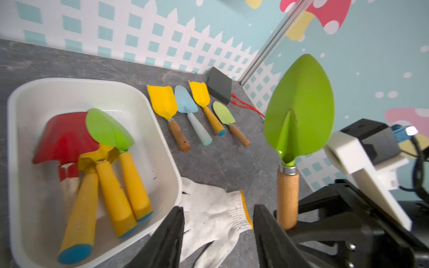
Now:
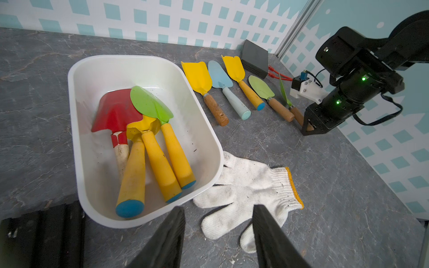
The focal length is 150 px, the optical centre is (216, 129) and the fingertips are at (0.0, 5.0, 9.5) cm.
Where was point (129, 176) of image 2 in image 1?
[78, 217]
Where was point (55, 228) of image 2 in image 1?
out of view
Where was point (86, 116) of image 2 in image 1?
[27, 143]
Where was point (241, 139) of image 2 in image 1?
[202, 164]
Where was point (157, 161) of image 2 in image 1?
[111, 195]
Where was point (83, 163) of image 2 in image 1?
[21, 202]
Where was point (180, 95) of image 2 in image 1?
[142, 121]
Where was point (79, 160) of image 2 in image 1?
[16, 198]
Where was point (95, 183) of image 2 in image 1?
[34, 226]
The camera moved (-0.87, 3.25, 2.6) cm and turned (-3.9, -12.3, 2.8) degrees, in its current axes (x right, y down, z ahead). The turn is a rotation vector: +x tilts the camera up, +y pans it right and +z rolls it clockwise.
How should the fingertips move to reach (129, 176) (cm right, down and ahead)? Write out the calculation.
Same point in image 1: (78, 217)
Lens distortion: small, but non-square pixels can throw off triangulation
Depth by eye ≈ 17.1 cm
Right of the camera ≈ -9.9 cm
Down from the camera ≈ 5.0 cm
From the fingertips = (right, down, depth) − fingertips = (-9.9, 5.0, 17.1) − (0.0, 5.0, 9.5) = (-9.9, 0.0, 7.6) cm
Between the fingers? no
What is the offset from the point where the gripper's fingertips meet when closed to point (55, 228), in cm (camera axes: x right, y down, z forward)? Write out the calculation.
Same point in image 1: out of view, so can't triangulate
Depth by eye ≈ 15.2 cm
Right of the camera ≈ -16.4 cm
Down from the camera ≈ 9.4 cm
From the fingertips = (right, down, depth) − fingertips = (-16.4, 9.4, 15.2) − (0.0, 5.0, 9.5) = (-16.4, 4.4, 5.7) cm
Between the fingers? no
